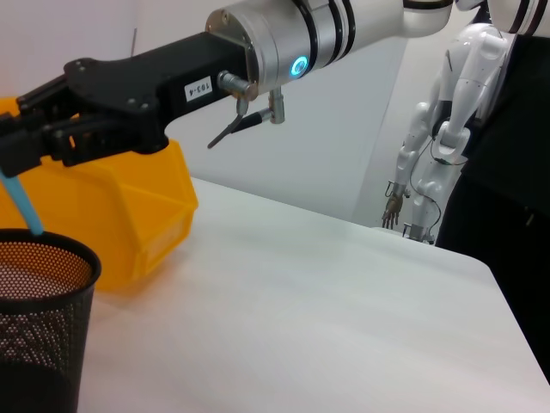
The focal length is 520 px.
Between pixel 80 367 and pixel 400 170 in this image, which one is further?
pixel 400 170

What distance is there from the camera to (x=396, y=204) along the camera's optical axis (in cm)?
247.5

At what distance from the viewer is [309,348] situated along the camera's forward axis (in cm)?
45.7

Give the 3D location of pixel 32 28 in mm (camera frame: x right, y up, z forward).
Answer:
(-252, 191, 562)

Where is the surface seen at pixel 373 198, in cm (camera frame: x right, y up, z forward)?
(51.4, 5.0, 258.1)

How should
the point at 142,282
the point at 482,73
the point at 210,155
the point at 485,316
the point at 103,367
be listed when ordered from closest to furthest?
the point at 103,367, the point at 142,282, the point at 485,316, the point at 210,155, the point at 482,73

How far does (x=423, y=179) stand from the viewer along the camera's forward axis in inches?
74.90

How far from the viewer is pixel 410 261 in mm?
713

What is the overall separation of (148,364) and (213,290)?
13.5cm

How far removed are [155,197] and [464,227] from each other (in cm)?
83.3

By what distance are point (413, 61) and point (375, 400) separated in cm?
217.5

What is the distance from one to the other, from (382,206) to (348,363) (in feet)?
7.198

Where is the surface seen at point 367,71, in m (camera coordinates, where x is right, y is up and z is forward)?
(0.149, 0.208, 0.800)

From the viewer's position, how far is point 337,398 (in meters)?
0.401

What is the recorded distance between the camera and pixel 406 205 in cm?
245.0

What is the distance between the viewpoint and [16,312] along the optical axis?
25.5cm

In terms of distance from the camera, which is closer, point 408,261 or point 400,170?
point 408,261

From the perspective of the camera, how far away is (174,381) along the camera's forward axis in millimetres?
378

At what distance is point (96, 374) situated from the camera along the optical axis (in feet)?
1.202

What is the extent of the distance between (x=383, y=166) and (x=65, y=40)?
6.742 feet

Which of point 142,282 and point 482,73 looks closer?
point 142,282

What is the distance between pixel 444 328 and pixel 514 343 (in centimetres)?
7.6

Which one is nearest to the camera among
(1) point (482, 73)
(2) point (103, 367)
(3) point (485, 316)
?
(2) point (103, 367)
